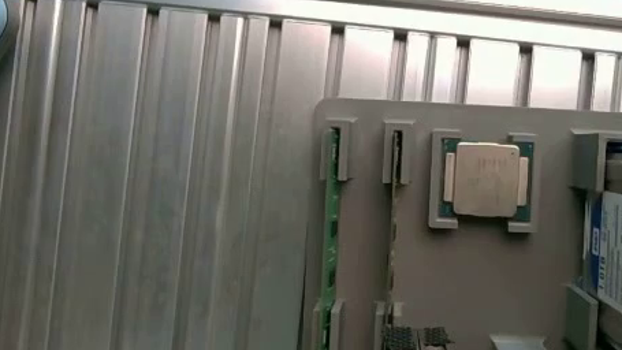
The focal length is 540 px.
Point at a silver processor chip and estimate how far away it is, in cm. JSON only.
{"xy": [487, 167], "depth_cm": 31.8}
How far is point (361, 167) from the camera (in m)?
0.33
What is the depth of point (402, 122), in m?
0.31
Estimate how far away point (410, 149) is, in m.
0.33
